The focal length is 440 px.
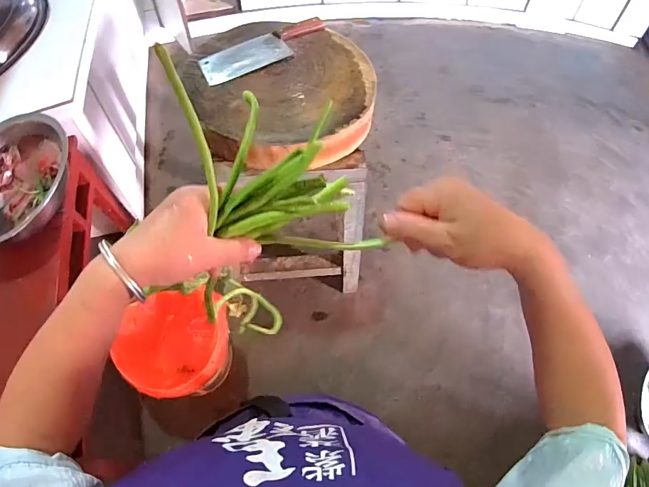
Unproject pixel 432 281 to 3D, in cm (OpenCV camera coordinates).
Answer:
(39.4, 12.9, 156.3)

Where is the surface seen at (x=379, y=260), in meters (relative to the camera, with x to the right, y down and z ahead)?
(0.184, 0.056, 1.465)

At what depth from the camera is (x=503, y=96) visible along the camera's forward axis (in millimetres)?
1976

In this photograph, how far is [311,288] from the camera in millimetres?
1481

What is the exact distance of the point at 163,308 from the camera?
1.108 m

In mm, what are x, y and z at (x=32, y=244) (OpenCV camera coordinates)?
(-628, -13, 800)

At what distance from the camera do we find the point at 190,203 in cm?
32.4

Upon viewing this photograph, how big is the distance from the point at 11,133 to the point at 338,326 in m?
1.113

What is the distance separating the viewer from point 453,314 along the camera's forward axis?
1561 millimetres

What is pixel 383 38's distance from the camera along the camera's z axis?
2.047m

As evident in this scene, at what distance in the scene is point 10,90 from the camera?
0.815 metres

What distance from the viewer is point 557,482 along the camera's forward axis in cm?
25.9

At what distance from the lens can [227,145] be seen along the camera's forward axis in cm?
83.3
